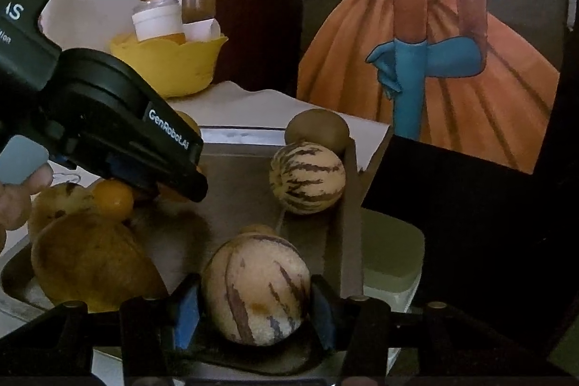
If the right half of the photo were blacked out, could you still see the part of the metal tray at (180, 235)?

yes

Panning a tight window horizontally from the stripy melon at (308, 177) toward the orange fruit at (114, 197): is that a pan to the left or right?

left

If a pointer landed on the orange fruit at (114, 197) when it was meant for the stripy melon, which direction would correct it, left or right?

right

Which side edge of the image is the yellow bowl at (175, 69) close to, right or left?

left

